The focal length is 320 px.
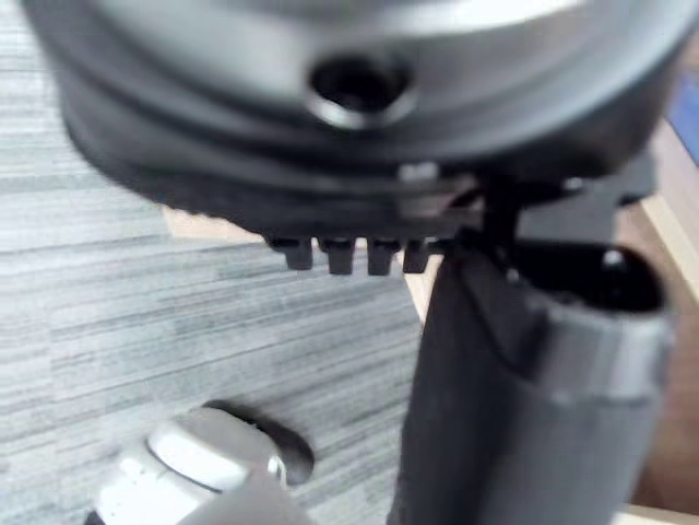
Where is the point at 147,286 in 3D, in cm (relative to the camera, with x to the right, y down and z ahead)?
(-34.9, 0.1, 52.7)

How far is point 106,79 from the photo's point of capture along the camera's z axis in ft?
0.139

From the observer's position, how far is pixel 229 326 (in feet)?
1.807

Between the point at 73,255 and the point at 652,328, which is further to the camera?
the point at 73,255

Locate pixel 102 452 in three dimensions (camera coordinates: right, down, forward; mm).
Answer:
(-357, 227, 443)

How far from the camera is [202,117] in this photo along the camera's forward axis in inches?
1.75

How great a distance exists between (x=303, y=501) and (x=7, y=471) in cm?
39.1

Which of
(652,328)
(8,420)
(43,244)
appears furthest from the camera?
(43,244)

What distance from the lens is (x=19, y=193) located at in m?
0.504

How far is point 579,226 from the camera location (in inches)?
1.98

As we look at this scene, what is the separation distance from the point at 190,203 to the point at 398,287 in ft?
2.117

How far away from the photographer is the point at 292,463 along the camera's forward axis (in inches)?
19.81

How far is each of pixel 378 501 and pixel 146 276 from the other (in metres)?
0.535

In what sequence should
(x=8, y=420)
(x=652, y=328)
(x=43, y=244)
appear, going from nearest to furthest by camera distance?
(x=652, y=328) < (x=8, y=420) < (x=43, y=244)

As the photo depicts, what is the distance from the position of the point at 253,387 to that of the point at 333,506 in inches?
8.97

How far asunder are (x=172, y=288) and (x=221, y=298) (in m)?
0.077

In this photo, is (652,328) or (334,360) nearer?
(652,328)

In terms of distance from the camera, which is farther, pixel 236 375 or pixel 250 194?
pixel 236 375

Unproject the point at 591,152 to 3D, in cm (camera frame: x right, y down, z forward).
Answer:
(3.3, -1.9, 4.6)

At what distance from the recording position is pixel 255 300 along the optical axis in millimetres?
580

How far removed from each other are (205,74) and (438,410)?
0.064 m

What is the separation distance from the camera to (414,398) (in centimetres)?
7.7

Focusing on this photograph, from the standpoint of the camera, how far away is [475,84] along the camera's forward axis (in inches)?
1.64
